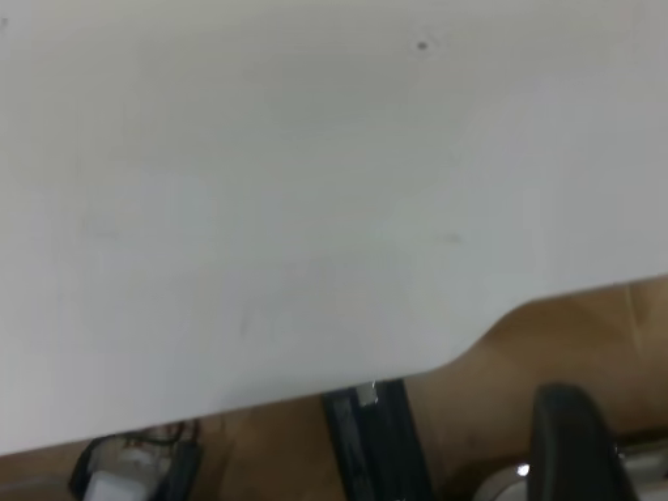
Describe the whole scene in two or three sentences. A large, pale, flat panel with a few small dark marks fills most of the view, and its lower edge has a curved step. Below it is a brown surface with a black strip-like object, a light-and-dark object with a cable at the lower left, and blurry dark and shiny metallic shapes at the lower right.
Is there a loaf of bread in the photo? No, there isn't.
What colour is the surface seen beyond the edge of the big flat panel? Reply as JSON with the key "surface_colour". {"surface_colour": "brown"}
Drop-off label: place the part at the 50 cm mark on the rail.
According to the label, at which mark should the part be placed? 50 cm
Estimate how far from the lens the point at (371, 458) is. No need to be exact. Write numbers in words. One thousand two hundred eighty-eight millimetres.
